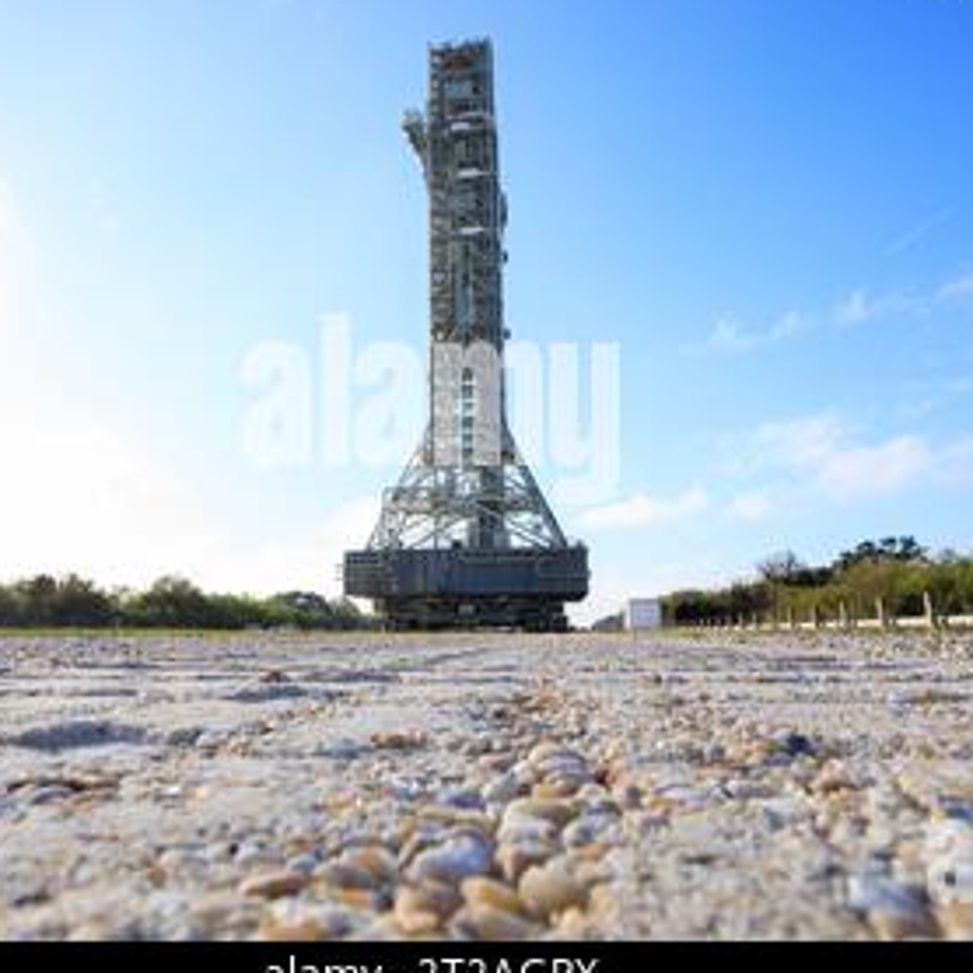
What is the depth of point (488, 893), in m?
4.031
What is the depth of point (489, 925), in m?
3.734
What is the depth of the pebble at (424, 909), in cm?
389.7
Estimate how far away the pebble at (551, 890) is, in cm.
408.8
